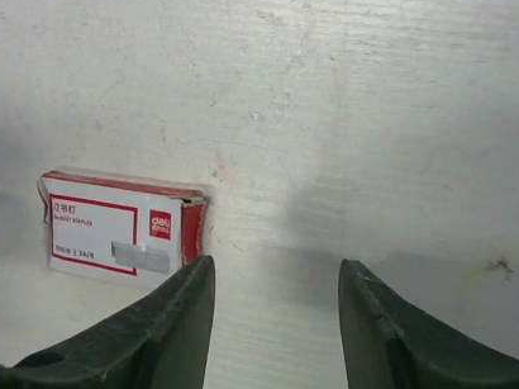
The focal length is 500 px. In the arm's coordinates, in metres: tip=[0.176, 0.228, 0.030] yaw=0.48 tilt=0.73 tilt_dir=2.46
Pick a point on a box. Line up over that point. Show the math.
Box: at (120, 229)
Where the gripper would land: (305, 242)
Offset right in the image ≈ -0.070 m
Offset up in the image ≈ 0.000 m
Image right, in the arm's axes = (cos(yaw), sin(yaw)) = (cos(0.48), sin(0.48)) = (0.887, 0.462)
Image up, in the arm's axes = (-sin(yaw), cos(yaw)) = (-0.462, 0.887)
Move = offset right × image right + offset up × image up = -0.070 × (0.887, 0.462) + 0.000 × (-0.462, 0.887) = (-0.062, -0.032) m
Target = tip + move = (0.176, 0.228) + (-0.062, -0.032) = (0.114, 0.196) m
Length of the move = √((-0.062)² + (-0.032)²) = 0.070 m
Lined up already (within 0.02 m)? 0.070 ≥ 0.02, so no
